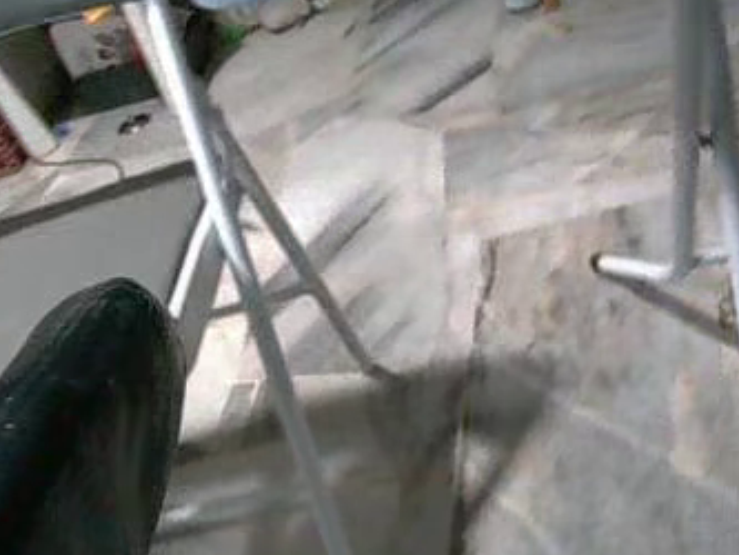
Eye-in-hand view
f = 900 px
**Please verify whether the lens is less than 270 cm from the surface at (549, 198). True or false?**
true

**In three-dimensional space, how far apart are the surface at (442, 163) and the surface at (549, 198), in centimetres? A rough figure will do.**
23

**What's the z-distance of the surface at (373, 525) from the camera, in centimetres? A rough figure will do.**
99

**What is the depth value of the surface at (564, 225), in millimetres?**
1257

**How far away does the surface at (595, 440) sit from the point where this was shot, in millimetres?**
972

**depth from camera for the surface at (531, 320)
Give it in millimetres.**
1144

